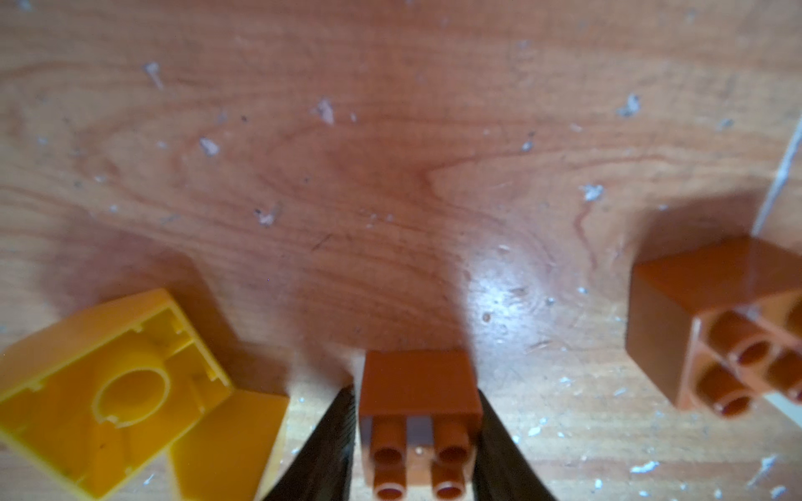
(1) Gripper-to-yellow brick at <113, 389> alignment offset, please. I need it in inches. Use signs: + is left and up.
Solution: [+2.6, +1.2]
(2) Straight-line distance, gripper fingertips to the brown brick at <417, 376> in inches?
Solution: 0.9
